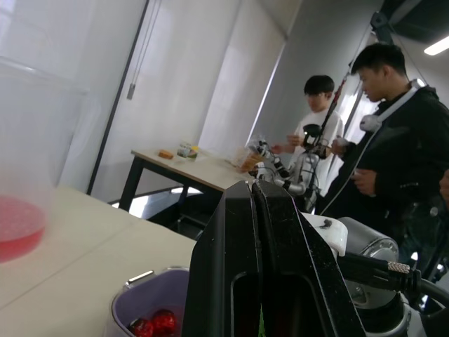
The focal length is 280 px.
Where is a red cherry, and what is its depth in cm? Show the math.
Pixel: (164, 319)
Edges: (152, 322), (175, 322)
Size in the image = 175 − 152 = 23 px
True size ≈ 2.7 cm
Depth = focal length × true size ÷ size in the image = 280 × 2.7 ÷ 23 = 32.9 cm
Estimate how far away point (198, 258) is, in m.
0.063
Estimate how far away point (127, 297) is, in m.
0.296
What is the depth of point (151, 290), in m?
0.341
